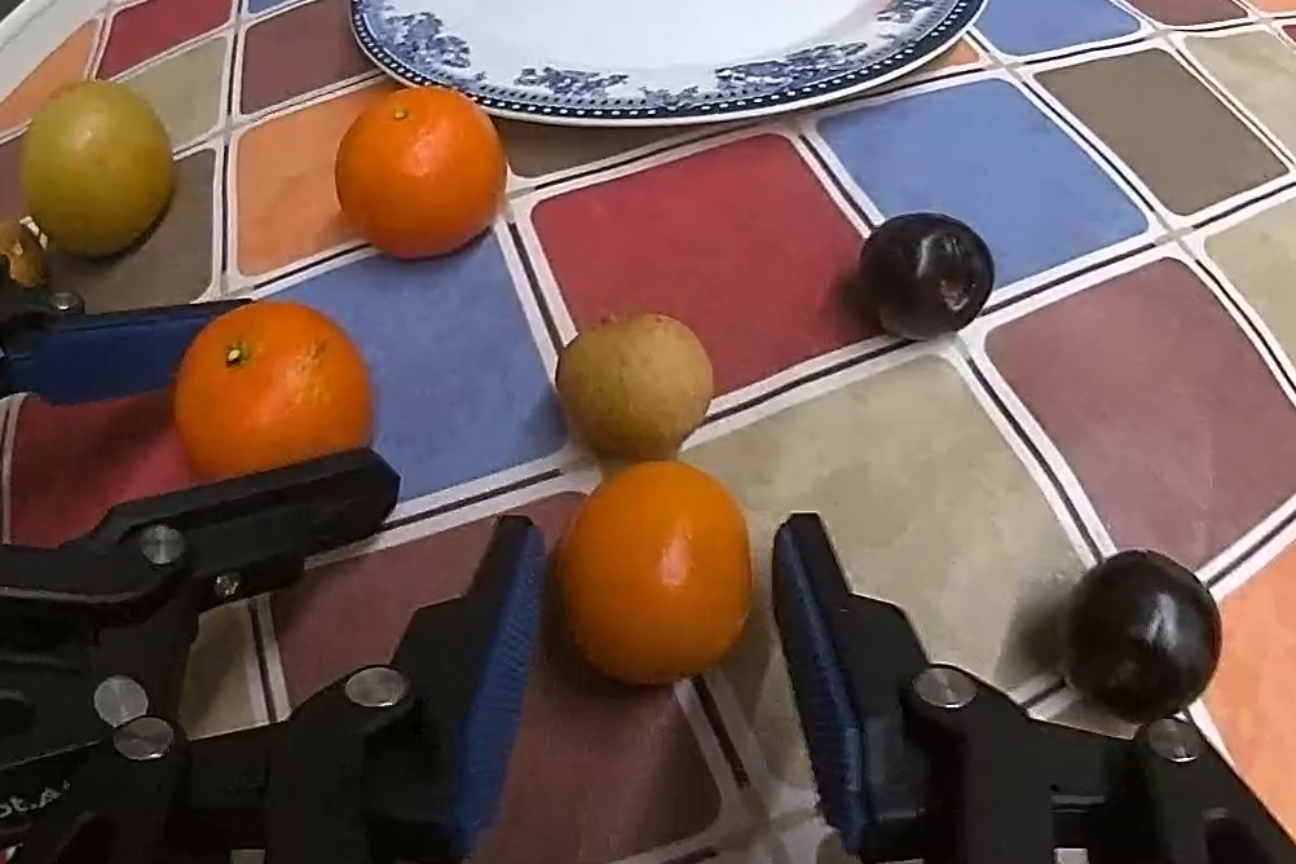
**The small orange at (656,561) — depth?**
10.7 cm

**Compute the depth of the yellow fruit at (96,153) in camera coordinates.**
17.0 cm

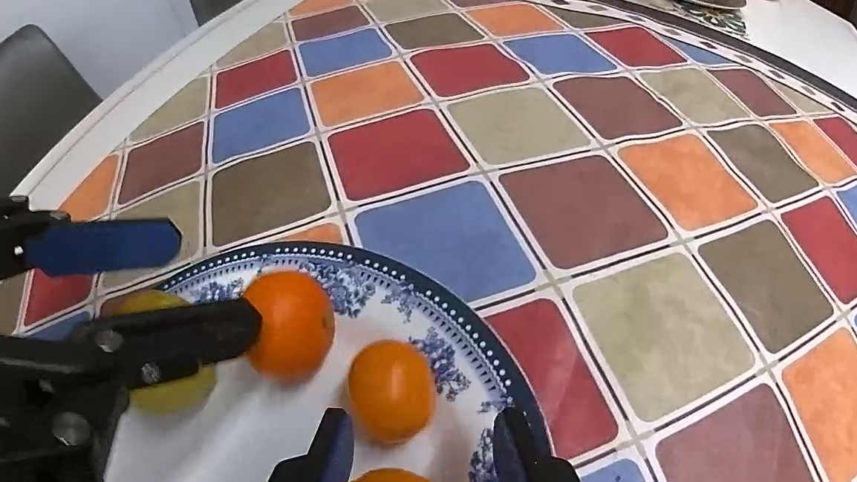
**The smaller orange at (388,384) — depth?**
14.5 cm

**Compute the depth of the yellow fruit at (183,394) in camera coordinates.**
15.3 cm

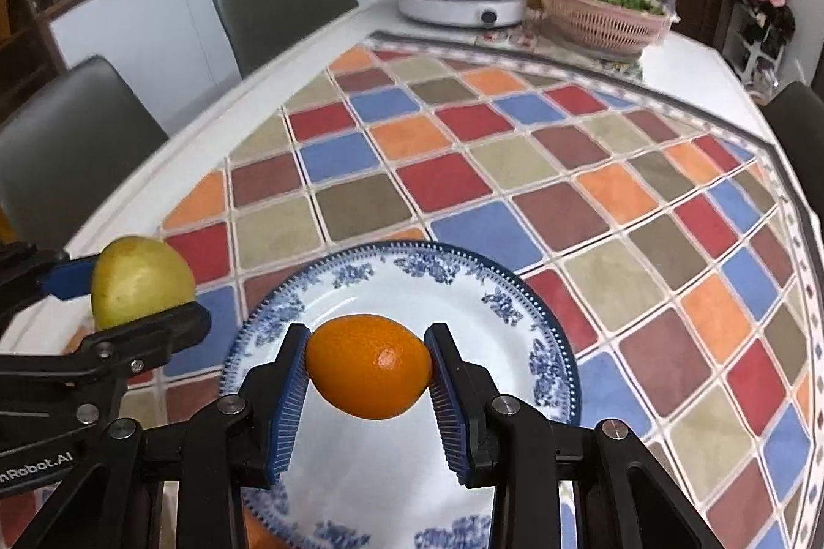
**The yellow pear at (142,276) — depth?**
12.3 cm

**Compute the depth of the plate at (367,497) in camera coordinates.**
16.9 cm

